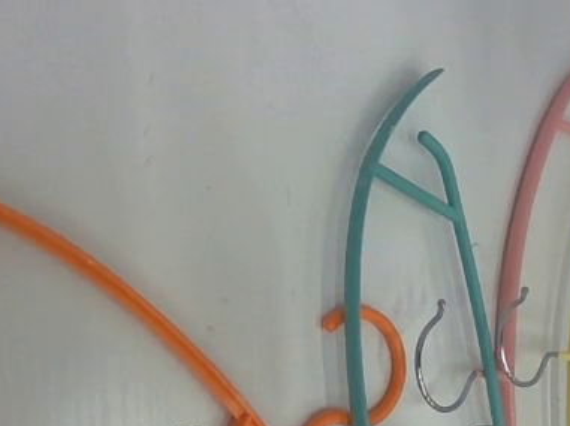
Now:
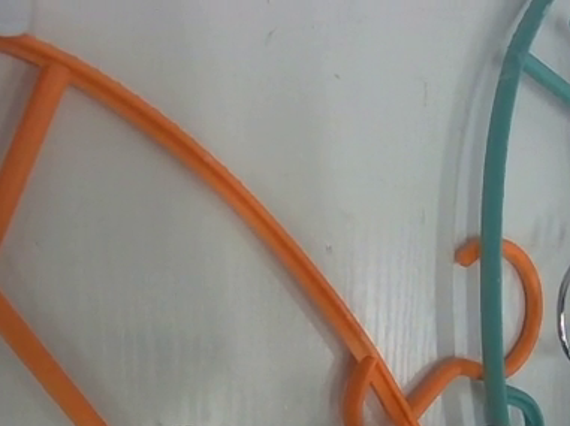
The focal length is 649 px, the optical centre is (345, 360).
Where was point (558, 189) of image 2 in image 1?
[414, 263]
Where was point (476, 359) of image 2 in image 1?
[346, 410]
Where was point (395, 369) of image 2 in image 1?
[271, 423]
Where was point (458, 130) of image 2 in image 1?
[317, 223]
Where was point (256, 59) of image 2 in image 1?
[134, 181]
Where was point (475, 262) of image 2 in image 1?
[338, 328]
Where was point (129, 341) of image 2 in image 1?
[33, 416]
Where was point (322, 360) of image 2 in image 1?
[206, 421]
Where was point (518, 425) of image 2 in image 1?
out of view
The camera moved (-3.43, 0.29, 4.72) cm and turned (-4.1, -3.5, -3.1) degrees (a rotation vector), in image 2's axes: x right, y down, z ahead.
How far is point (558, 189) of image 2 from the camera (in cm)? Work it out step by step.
Match in image 1: (414, 263)
Lens distortion: small
Without the rotation = (414, 263) rotated by (4.1, 3.5, 3.1) degrees = (462, 219)
Disparity in x = 462 - 558 = -96 px
Pixels from centre = 462 - 345 = 117 px
Depth = (focal length * move right - pixels from centre * move ahead) / disparity = (649 * (-3.43) - 117 * 4.72) / (-96) = (-2226.07 - 552.24) / (-96) = -2778.31 / (-96) = 28.9 cm
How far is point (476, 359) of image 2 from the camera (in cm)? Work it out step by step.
Match in image 1: (346, 410)
Lens distortion: small
Without the rotation = (346, 410) rotated by (4.1, 3.5, 3.1) degrees = (384, 365)
Disparity in x = 384 - 476 = -92 px
Pixels from centre = 384 - 345 = 39 px
Depth = (focal length * move right - pixels from centre * move ahead) / disparity = (649 * (-3.43) - 39 * 4.72) / (-92) = (-2226.07 - 184.08) / (-92) = -2410.15 / (-92) = 26.2 cm
